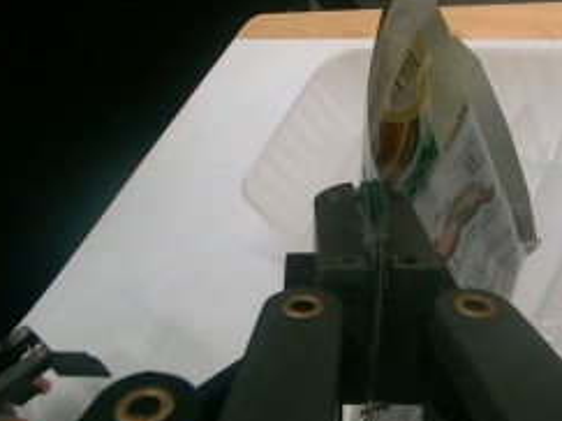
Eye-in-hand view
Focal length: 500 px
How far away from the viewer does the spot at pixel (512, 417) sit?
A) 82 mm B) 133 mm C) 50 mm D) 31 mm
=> C)
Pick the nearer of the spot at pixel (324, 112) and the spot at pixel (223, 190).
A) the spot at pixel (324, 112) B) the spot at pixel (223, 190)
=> A)
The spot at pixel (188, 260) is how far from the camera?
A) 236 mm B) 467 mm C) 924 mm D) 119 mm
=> B)
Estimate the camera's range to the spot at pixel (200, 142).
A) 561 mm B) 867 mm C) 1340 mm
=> A)
